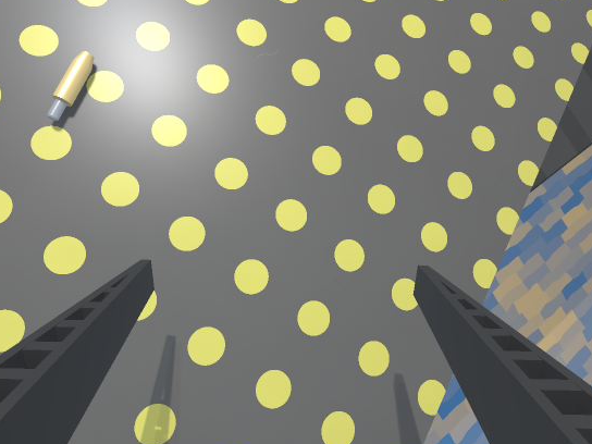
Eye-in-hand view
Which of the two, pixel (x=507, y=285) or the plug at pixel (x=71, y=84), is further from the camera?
pixel (x=507, y=285)
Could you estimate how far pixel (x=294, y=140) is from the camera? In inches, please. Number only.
8.7
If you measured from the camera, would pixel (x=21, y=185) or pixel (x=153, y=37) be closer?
pixel (x=21, y=185)
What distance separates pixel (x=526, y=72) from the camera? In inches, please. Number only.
11.0
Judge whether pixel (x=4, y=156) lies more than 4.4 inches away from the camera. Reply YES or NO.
YES
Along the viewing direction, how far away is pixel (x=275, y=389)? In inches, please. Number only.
7.6
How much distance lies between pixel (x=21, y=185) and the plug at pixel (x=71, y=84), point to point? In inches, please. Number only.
2.3
